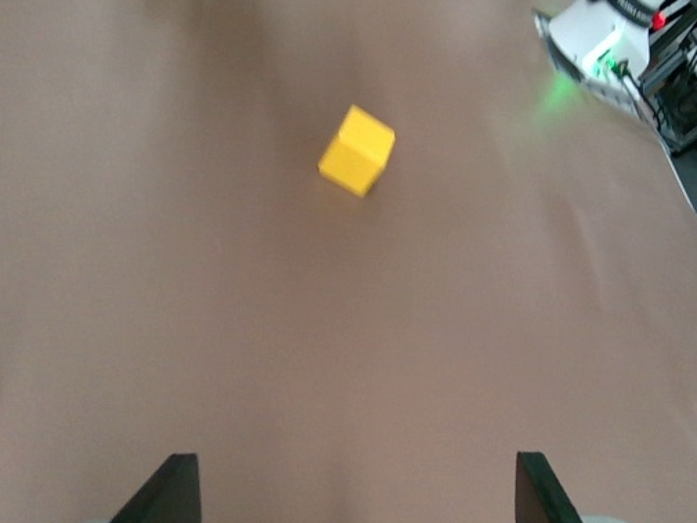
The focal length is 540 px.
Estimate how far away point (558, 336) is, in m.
0.555
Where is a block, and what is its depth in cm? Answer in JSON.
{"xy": [353, 163], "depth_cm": 48.6}
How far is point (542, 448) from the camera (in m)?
0.467
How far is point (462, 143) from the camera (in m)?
0.653
